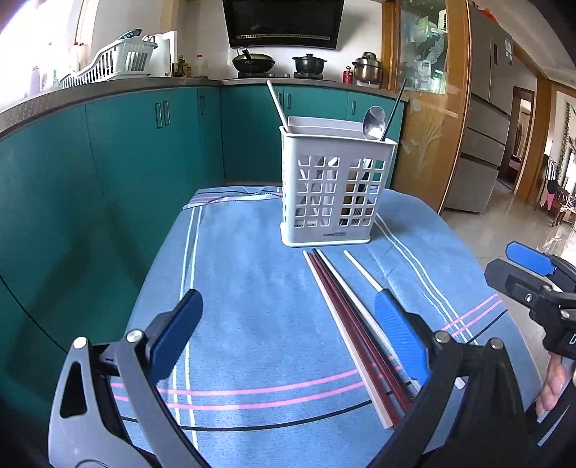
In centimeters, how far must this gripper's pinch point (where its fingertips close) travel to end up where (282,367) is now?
10.0

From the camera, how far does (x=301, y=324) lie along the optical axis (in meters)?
0.21

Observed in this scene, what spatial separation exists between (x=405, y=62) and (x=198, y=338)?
6.276 ft

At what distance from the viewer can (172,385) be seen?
142 millimetres

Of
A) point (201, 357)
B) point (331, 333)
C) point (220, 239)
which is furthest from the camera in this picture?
point (220, 239)

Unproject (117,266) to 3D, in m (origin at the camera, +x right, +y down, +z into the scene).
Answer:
(-0.489, 0.108, 0.489)

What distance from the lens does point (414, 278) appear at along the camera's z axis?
0.868ft

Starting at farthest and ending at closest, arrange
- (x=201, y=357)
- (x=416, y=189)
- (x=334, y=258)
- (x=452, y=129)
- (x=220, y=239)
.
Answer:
(x=416, y=189), (x=452, y=129), (x=220, y=239), (x=334, y=258), (x=201, y=357)

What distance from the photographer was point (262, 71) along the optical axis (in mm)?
1305

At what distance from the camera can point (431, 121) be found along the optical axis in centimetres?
97.6

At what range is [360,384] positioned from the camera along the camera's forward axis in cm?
15.6

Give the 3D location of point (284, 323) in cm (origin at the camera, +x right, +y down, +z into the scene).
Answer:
(-0.4, 9.7, 21.3)

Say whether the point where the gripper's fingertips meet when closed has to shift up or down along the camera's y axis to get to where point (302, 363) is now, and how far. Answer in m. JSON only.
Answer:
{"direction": "down", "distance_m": 0.089}

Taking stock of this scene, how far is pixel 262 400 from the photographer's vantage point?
144 millimetres

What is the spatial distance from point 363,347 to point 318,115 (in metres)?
1.41

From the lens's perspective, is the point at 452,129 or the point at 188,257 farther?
the point at 452,129

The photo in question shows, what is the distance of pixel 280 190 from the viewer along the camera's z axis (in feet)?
1.48

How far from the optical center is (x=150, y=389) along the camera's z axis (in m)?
0.04

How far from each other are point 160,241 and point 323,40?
1.82 m

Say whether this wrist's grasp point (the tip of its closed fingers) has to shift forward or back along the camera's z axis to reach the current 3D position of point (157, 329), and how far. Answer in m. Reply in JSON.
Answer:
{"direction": "back", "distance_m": 0.059}

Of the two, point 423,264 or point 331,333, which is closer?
point 331,333

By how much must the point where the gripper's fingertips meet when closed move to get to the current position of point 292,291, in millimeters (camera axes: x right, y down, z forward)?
(5, 38, 119)

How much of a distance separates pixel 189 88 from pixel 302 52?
1.17 m

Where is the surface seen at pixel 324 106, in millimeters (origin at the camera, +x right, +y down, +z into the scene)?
(231, -789, 1260)

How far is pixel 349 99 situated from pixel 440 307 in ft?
4.56

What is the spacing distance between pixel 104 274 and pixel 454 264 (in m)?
0.78
